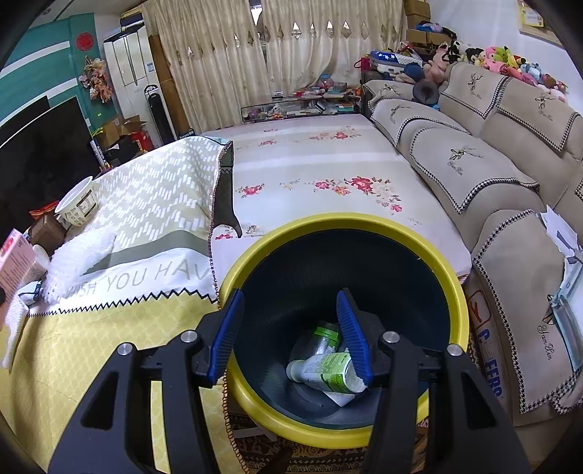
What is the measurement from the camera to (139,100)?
5.278 ft

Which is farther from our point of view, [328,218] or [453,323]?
[328,218]

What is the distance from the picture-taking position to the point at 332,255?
264mm

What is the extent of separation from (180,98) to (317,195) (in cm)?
233.5

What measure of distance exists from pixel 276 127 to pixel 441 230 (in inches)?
65.92

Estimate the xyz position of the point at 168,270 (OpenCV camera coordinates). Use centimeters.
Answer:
(-9.9, 2.6, 16.5)

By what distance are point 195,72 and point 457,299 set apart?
9.690 feet

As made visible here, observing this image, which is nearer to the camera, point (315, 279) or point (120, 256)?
point (120, 256)

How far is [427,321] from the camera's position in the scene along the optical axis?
0.622 ft

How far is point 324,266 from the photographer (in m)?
0.272

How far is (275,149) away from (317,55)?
1506mm

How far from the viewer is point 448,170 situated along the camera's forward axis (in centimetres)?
75.4

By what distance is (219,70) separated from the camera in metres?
1.963

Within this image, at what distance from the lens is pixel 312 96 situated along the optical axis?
1.969 meters

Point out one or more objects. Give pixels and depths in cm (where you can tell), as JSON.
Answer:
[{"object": "green-and-white bottle", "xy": [328, 372], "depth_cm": 23.9}, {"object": "sofa", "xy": [510, 174]}]

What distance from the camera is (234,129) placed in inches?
81.00

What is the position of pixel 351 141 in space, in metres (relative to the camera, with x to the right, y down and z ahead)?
(0.448, -0.706, 1.477)

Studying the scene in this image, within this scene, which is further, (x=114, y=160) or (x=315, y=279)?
(x=114, y=160)
